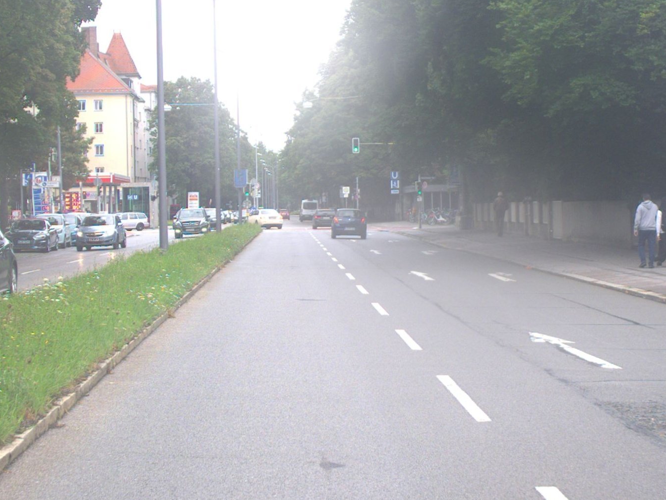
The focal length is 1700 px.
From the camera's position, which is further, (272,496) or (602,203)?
(602,203)

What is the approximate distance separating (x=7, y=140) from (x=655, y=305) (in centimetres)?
4418

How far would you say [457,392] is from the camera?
14.0 metres

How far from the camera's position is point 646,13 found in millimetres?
41007

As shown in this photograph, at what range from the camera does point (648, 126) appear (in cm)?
5406

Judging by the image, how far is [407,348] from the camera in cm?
1858

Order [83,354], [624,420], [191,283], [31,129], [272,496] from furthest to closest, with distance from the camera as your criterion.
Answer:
[31,129], [191,283], [83,354], [624,420], [272,496]

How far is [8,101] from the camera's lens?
57.6m

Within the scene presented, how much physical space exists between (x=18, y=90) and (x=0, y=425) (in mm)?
53777

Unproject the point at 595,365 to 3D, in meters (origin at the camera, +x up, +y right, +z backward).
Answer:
(-1.11, 2.54, -16.44)

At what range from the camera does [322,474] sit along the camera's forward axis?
9.87 metres

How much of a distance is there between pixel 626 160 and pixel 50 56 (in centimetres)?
1966

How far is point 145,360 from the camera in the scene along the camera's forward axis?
16885 millimetres

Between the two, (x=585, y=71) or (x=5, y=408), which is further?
(x=585, y=71)

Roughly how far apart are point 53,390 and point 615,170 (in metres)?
46.8

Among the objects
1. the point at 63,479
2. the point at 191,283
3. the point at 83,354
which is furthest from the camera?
the point at 191,283

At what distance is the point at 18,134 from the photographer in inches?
2674

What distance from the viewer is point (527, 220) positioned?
3106 inches

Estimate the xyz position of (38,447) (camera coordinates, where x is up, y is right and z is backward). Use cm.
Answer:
(-120, -180, -1039)

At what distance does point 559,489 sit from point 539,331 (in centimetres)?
1211

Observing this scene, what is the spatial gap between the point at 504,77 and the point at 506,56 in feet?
2.13

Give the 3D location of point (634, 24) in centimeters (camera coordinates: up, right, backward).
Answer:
(541, 725, -4103)
